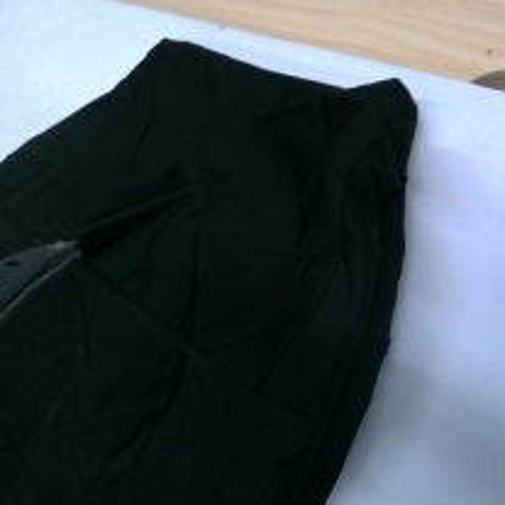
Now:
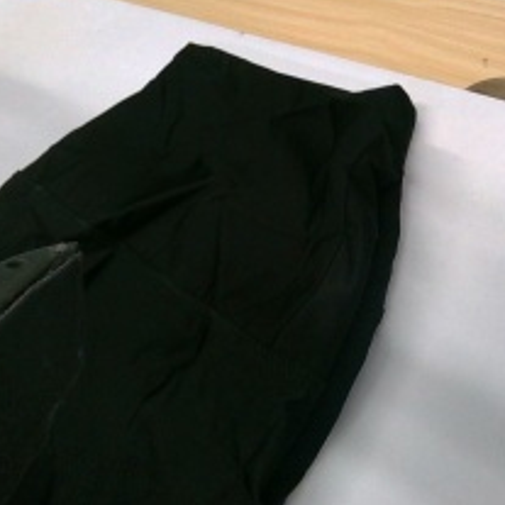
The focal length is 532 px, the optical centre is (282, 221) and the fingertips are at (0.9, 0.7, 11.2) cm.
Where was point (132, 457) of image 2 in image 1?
out of view
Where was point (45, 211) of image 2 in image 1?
out of view
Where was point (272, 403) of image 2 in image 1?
[261, 461]
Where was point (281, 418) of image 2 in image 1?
[274, 480]
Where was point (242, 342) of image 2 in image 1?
[225, 385]
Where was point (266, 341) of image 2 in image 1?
[253, 384]
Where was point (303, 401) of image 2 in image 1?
[299, 458]
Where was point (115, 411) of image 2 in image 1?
[77, 469]
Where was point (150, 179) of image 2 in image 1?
[117, 191]
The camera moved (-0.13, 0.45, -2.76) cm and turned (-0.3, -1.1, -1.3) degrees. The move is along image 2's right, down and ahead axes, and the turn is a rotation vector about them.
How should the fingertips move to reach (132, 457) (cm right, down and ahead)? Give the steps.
In image 1: out of view, so can't triangulate
Depth by eye ≈ 17.4 cm
Right of the camera = (x - centre x) · depth / focal length = (132 - 282) · 17.4 / 532 = -4.9 cm
Down from the camera = (y - centre y) · depth / focal length = (457 - 221) · 17.4 / 532 = 7.7 cm
Offset = (right, down, depth) - fingertips = (-4.9, 7.7, 17.4) - (0.9, 0.7, 11.2) = (-5.8, 7.0, 6.2) cm
Between the fingers? no
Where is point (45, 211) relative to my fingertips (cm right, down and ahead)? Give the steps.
In image 1: out of view, so can't triangulate
Depth by eye ≈ 23.8 cm
Right of the camera = (x - centre x) · depth / focal length = (45 - 282) · 23.8 / 532 = -10.6 cm
Down from the camera = (y - centre y) · depth / focal length = (211 - 221) · 23.8 / 532 = -0.4 cm
Offset = (right, down, depth) - fingertips = (-10.6, -0.4, 23.8) - (0.9, 0.7, 11.2) = (-11.5, -1.1, 12.6) cm
Between the fingers? no
